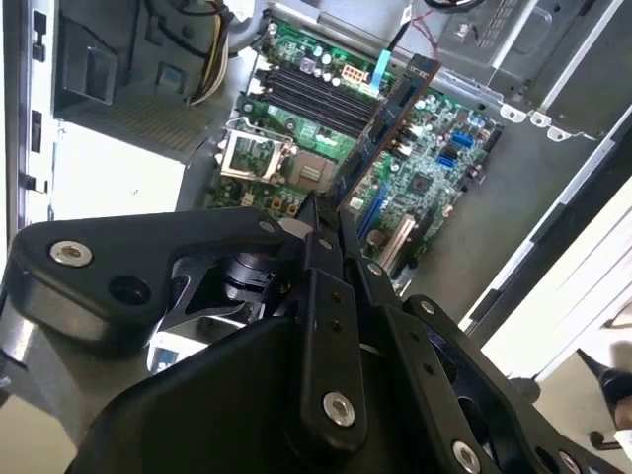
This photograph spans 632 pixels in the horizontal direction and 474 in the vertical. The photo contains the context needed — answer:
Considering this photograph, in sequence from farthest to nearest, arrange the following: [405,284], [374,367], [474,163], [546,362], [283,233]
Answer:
[546,362], [405,284], [474,163], [283,233], [374,367]

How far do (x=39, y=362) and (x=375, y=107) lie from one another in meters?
0.351

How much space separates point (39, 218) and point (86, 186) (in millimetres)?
40

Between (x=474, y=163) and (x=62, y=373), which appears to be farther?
(x=474, y=163)

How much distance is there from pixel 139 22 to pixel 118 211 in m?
0.190

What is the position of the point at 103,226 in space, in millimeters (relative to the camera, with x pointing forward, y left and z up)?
(78, 43, 2)

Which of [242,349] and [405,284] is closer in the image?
[242,349]

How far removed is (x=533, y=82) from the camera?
1.200 ft

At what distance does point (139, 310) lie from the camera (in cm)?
6.6

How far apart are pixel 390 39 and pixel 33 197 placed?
1.034 feet

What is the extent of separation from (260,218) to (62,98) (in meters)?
0.203

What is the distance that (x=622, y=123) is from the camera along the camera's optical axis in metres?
0.226

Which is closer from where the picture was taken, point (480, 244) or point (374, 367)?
point (374, 367)

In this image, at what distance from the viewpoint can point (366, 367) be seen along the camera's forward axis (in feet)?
0.281

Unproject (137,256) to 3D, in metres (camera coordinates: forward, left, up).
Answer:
(0.076, 0.035, -0.004)

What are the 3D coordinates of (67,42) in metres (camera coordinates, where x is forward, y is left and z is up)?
(0.217, 0.139, 0.109)

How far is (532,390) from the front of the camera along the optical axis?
58.2 cm

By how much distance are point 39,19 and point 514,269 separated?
1.081ft

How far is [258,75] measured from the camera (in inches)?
13.52

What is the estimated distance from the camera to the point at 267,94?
0.359 meters

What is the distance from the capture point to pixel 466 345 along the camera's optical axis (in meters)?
0.106

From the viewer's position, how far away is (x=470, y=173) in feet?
1.291

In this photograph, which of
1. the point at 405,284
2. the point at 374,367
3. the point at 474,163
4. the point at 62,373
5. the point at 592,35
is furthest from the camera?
the point at 405,284
